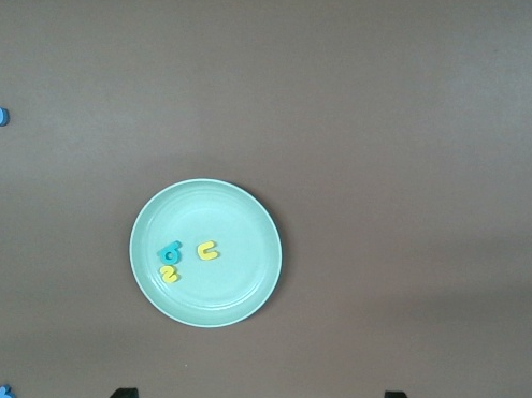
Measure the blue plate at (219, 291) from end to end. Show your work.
True size ≈ 19.7 cm
Opposite edges: (130, 253), (281, 253)
Apparent size = 281 - 130 = 151 px
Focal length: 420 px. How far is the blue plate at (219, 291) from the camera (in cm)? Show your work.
Depth = focal length * true size / apparent size = 420 * 19.7 / 151 = 54.8 cm
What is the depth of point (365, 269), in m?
0.57
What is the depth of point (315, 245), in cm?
56.0
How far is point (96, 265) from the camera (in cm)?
57.4
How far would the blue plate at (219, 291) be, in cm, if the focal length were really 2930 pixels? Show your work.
Depth = focal length * true size / apparent size = 2930 * 19.7 / 151 = 382.3 cm
